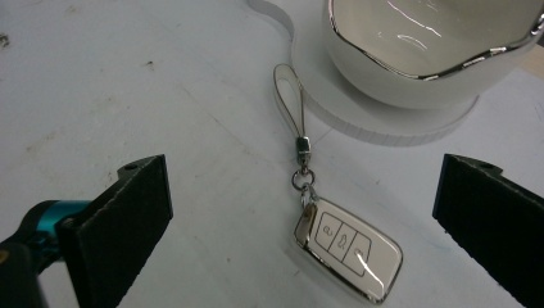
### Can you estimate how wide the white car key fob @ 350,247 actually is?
approximately 1.4 in

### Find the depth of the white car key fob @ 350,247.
approximately 6.5 in

